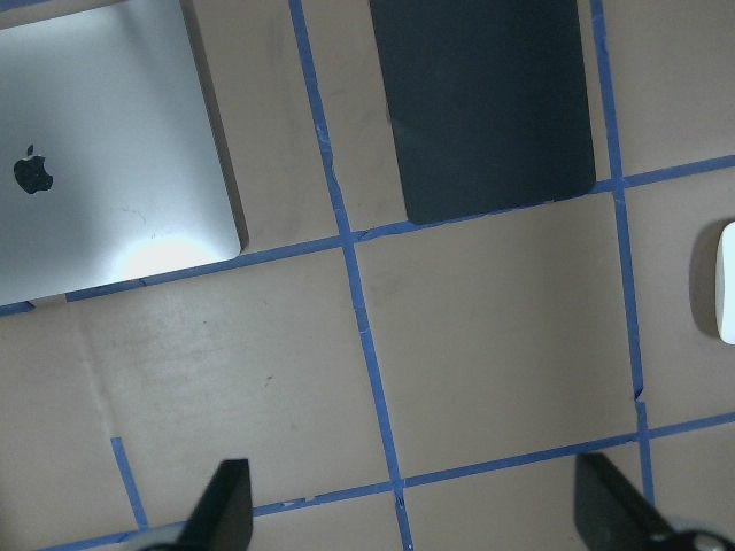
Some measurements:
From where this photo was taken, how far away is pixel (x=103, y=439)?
about 49.2cm

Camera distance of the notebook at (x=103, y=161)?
about 43.3cm

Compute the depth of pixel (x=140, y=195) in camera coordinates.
about 43.9cm

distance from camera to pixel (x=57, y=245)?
about 44.6cm

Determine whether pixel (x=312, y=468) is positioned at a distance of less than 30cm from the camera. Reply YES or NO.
NO

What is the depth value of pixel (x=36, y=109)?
about 42.4cm

